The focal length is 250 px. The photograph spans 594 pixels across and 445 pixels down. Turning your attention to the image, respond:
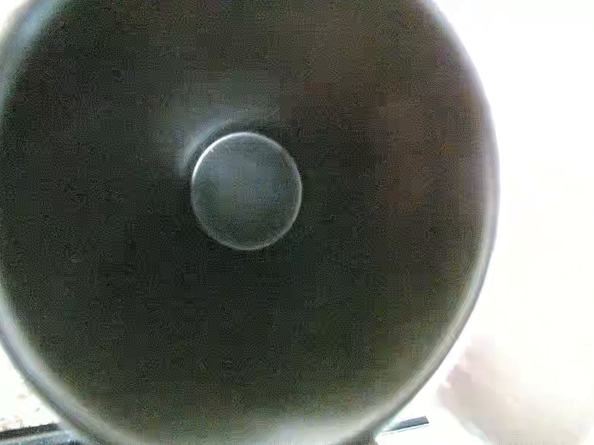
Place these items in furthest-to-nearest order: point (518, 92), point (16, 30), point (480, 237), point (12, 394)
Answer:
point (518, 92) > point (12, 394) > point (480, 237) > point (16, 30)

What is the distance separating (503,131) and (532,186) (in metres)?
0.045

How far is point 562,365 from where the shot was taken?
0.744 ft

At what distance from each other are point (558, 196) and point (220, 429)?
0.249m

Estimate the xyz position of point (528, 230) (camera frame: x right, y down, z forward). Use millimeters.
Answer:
(161, 6, 191)

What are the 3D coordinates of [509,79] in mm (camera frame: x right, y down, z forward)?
(128, -81, 165)

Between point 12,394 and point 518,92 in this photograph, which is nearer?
point 12,394

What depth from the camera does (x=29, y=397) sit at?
5.23 inches

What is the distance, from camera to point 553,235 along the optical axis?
0.197 m

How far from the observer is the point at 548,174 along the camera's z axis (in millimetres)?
186

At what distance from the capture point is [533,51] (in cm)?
16.5

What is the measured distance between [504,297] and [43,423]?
315 millimetres

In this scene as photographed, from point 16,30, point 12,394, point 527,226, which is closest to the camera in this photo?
point 16,30

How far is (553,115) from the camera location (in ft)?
0.583

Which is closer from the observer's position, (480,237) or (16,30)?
(16,30)

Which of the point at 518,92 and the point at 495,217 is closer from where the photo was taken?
the point at 495,217

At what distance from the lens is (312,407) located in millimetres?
55

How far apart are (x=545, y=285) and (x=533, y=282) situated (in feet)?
0.040

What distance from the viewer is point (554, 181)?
18.8 centimetres

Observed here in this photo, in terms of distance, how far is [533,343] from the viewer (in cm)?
21.4

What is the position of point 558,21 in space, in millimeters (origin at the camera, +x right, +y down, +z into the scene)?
(155, -113, 165)

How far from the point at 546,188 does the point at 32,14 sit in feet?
0.858

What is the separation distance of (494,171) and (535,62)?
16.3 cm
